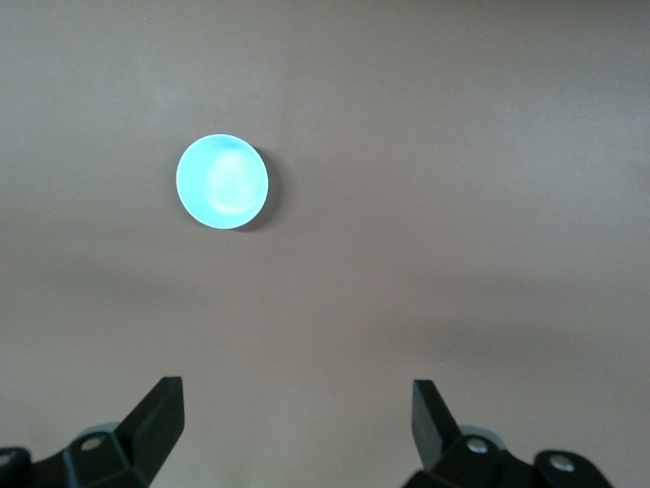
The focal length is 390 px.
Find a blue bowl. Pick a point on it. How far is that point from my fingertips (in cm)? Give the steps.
Where the fingertips would meet: pixel (301, 388), depth ≈ 16.4 cm
Blue bowl: pixel (223, 180), depth ≈ 53.7 cm
Forward = object depth - fingertip depth = 53.7 - 16.4 = 37.3 cm
Right of the fingertips ≈ -13.1 cm
Down from the fingertips ≈ -14.9 cm
Distance = sqrt(forward^2 + right^2 + down^2) = sqrt(37.3^2 + (-13.1)^2 + (-14.9)^2) = 42.2 cm
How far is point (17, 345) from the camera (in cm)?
60.2
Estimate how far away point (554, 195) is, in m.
0.524
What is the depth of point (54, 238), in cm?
56.8
